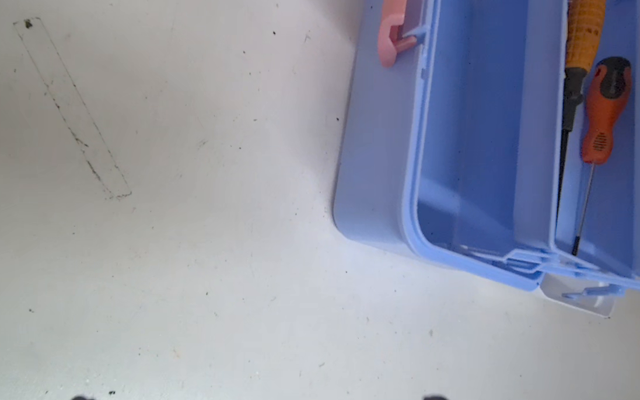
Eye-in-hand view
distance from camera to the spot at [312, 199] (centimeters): 27
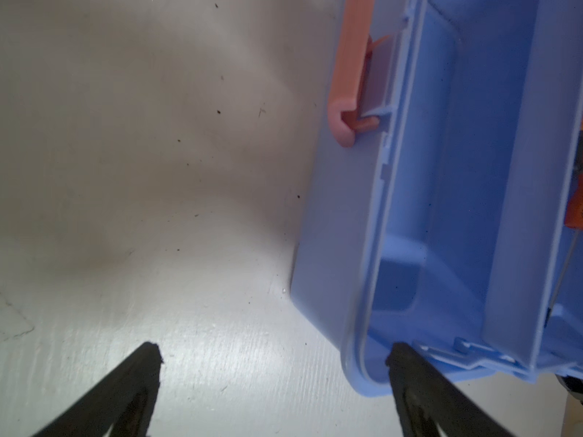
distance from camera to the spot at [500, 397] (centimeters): 34
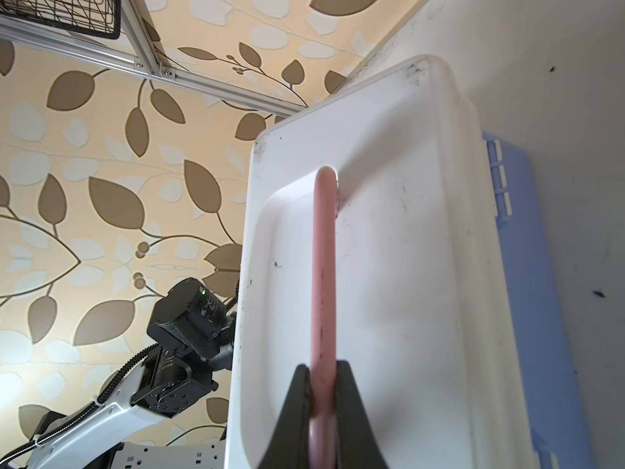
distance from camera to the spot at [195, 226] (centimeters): 77
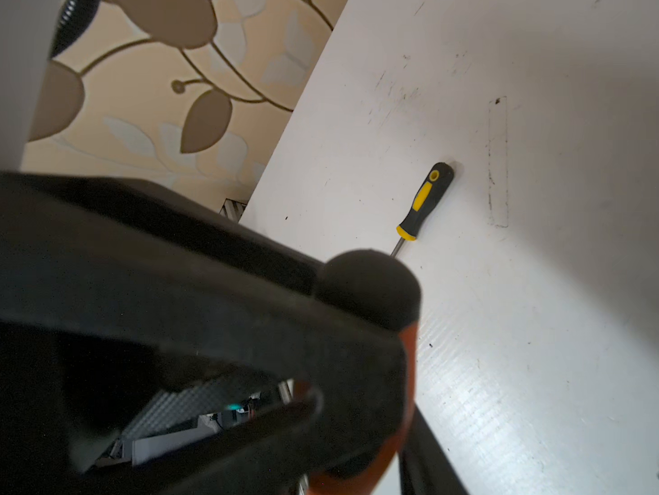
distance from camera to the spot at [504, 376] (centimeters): 18
